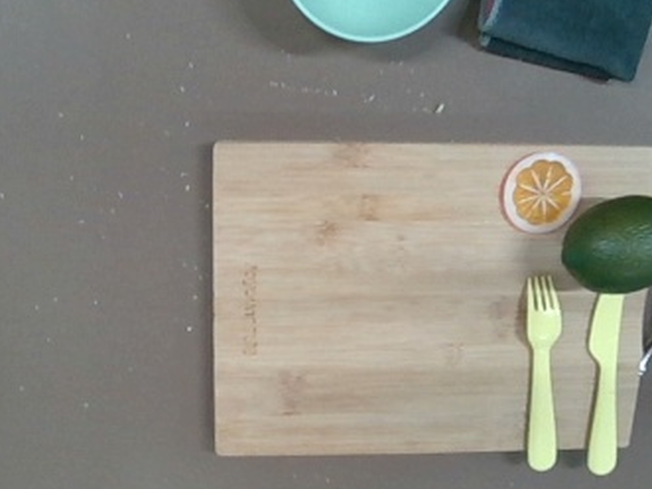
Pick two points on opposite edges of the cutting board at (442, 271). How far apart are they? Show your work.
Physical size ≈ 23.5 cm
Opposite edges: (442, 144), (442, 450)
Size in the image = 450 − 144 = 306 px
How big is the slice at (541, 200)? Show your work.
Physical size ≈ 5.6 cm
Opposite edges: (541, 152), (541, 231)
Size in the image = 231 − 152 = 79 px
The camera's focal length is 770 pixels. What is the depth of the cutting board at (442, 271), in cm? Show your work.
Depth = focal length × physical size ÷ size in the image = 770 × 23.5 ÷ 306 = 59.1 cm
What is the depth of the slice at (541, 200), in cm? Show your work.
Depth = focal length × physical size ÷ size in the image = 770 × 5.6 ÷ 79 = 54.6 cm
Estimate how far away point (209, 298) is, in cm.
56.6
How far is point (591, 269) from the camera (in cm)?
51.2
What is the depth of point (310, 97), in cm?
53.3
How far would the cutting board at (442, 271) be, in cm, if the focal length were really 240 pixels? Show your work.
Depth = focal length × physical size ÷ size in the image = 240 × 23.5 ÷ 306 = 18.4 cm
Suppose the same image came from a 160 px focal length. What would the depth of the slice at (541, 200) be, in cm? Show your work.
Depth = focal length × physical size ÷ size in the image = 160 × 5.6 ÷ 79 = 11.3 cm
